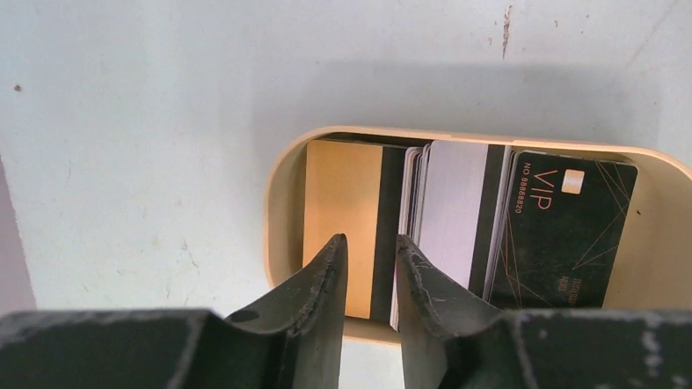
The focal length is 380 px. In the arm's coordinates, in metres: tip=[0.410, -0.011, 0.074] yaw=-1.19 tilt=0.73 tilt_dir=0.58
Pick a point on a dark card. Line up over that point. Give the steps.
Dark card: pixel (571, 192)
Spot straight below the gripper: (380, 226)
Gap right in the image ≈ 0.086 m
Gap up in the image ≈ 0.016 m
Image right, in the arm's axes = (cos(yaw), sin(yaw)) = (cos(-1.19), sin(-1.19)) = (0.372, -0.928)
Image up, in the arm's axes = (-sin(yaw), cos(yaw)) = (0.928, 0.372)
Move = gap right × image right + gap up × image up = 0.086 × (0.372, -0.928) + 0.016 × (0.928, 0.372) = (0.047, -0.074) m
Goal = tip + move = (0.410, -0.011) + (0.047, -0.074) = (0.457, -0.085) m
Distance to move = √(0.047² + (-0.074)²) = 0.088 m
Lined up before moving (within 0.02 m)? 0.088 ≥ 0.02, so no
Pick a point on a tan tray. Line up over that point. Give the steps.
Tan tray: pixel (669, 238)
Spot straight below the gripper: (380, 226)
Gap right in the image ≈ 0.130 m
Gap up in the image ≈ -0.004 m
Image right, in the arm's axes = (cos(yaw), sin(yaw)) = (cos(-1.19), sin(-1.19)) = (0.372, -0.928)
Image up, in the arm's axes = (-sin(yaw), cos(yaw)) = (0.928, 0.372)
Move = gap right × image right + gap up × image up = 0.130 × (0.372, -0.928) + (-0.004) × (0.928, 0.372) = (0.045, -0.122) m
Goal = tip + move = (0.410, -0.011) + (0.045, -0.122) = (0.455, -0.133) m
Distance to move = √(0.045² + (-0.122)²) = 0.130 m
Lined up before moving (within 0.02 m)? 0.130 ≥ 0.02, so no
